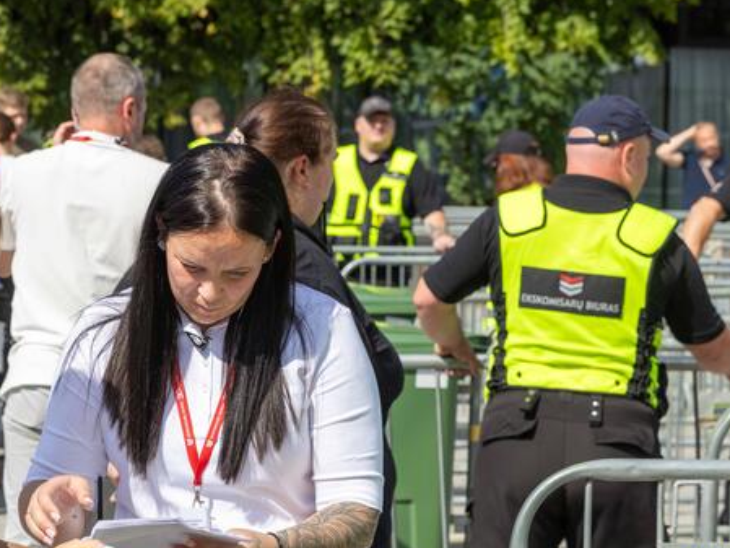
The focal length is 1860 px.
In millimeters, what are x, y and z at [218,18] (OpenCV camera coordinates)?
(-1620, -2826, 20561)

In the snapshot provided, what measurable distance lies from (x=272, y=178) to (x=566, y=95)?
17.7 metres

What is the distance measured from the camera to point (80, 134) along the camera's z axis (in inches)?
242

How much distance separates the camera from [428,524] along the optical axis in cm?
633

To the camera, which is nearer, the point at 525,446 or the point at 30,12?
the point at 525,446

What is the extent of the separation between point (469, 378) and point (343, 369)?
3652 millimetres

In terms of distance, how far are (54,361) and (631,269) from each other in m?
1.88

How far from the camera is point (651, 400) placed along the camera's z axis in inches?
211

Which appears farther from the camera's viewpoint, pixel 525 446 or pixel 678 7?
pixel 678 7

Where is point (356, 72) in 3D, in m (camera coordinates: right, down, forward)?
(-0.09, -2.23, 20.59)

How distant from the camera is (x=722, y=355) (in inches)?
217

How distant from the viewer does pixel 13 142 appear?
1005 centimetres

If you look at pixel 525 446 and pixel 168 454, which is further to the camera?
pixel 525 446

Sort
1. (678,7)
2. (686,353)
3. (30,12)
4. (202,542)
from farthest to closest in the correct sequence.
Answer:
(678,7) → (30,12) → (686,353) → (202,542)

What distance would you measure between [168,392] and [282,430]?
21cm

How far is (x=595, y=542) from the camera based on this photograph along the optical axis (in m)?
5.19

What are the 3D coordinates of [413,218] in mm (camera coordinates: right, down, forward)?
(306, -347, 11707)

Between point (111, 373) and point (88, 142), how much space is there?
9.74 ft

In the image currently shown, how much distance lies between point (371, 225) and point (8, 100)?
227 cm

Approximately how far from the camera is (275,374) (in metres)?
3.18

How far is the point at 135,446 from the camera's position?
10.5 ft

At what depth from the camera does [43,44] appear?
67.4ft

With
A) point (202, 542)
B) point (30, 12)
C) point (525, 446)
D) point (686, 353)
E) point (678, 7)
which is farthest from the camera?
point (678, 7)
